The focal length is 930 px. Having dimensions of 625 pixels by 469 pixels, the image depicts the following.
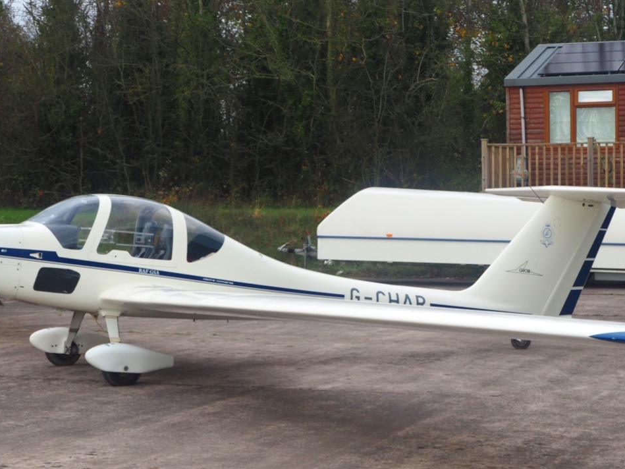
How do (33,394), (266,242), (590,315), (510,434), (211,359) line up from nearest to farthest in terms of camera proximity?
(510,434) < (33,394) < (211,359) < (590,315) < (266,242)

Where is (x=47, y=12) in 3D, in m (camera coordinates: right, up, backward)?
(-8.19, 6.85, -29.26)

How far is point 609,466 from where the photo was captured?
576 cm

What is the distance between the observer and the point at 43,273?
875cm

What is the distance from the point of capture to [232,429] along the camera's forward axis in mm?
6828

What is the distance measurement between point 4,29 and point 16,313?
2054 centimetres

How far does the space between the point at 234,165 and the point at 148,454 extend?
946 inches

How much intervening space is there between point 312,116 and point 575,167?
10306 millimetres

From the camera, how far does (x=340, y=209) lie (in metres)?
18.0

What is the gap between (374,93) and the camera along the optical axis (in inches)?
1152

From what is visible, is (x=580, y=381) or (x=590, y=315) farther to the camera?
(x=590, y=315)

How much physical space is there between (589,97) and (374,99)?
332 inches

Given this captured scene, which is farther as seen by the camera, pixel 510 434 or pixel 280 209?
pixel 280 209

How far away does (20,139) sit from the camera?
29424 millimetres

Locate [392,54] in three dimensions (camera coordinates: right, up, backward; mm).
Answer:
(2504, 5646, -29293)

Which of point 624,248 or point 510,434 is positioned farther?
point 624,248

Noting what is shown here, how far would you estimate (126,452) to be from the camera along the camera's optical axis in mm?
6127

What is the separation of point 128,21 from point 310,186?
7831 mm

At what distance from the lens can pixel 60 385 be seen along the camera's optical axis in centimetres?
845

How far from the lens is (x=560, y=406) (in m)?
7.64

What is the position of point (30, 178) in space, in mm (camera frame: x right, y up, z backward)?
(-8826, 1757, -29455)

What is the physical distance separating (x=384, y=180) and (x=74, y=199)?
20763mm

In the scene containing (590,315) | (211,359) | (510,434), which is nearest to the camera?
(510,434)
